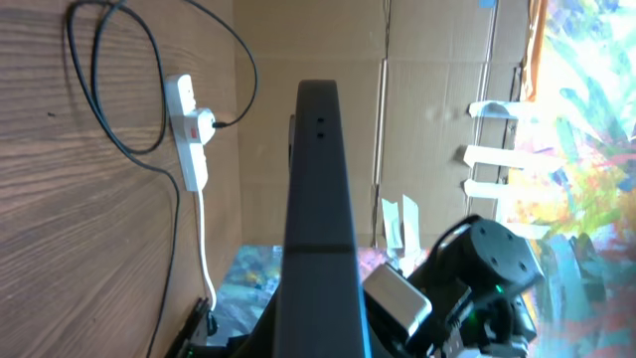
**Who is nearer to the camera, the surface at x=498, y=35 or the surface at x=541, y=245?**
the surface at x=498, y=35

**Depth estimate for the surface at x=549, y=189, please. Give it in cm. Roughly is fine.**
108 centimeters

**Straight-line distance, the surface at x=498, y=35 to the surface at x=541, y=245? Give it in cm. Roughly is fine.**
73 centimeters

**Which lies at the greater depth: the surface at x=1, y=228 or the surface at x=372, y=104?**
the surface at x=372, y=104

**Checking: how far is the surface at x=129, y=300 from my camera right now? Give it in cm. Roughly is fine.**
41 centimeters

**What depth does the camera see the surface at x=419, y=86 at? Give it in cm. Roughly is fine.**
98 centimeters

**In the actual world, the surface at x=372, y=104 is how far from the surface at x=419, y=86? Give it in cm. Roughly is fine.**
15 centimeters

